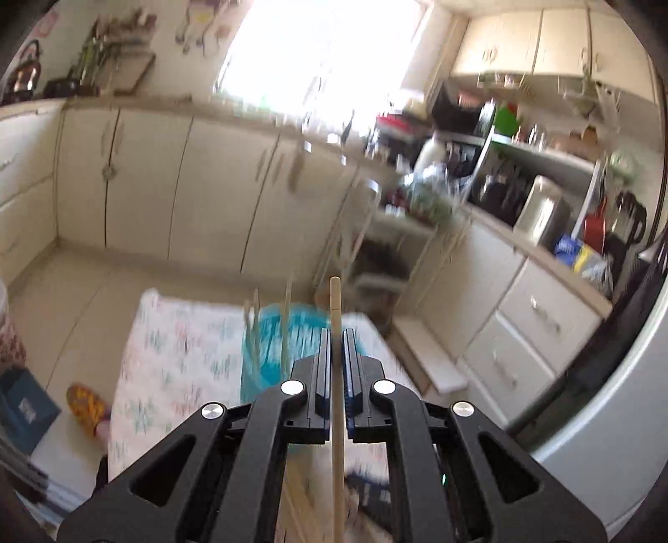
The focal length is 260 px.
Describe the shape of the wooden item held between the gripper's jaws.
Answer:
It is long, thin and straight, like a stick.
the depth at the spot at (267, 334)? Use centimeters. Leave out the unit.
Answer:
26.7
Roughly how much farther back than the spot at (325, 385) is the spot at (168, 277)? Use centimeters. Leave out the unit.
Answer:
96.1
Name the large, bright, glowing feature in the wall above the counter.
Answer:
A window
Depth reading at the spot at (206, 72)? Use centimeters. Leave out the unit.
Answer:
100.8
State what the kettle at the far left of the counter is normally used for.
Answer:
Boiling water
